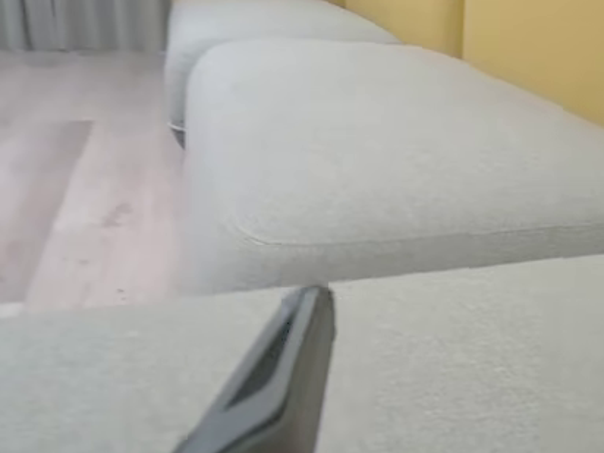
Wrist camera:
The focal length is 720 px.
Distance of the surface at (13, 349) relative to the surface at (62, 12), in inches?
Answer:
Approximately 134.0 in
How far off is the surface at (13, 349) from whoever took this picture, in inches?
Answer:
Approximately 15.0 in
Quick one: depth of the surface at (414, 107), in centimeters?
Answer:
Approximately 91.9 cm
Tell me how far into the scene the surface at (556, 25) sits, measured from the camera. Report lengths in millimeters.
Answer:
Approximately 1199 mm
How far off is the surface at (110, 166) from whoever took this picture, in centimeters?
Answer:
Approximately 193.4 cm
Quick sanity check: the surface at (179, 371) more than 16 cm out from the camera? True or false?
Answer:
True
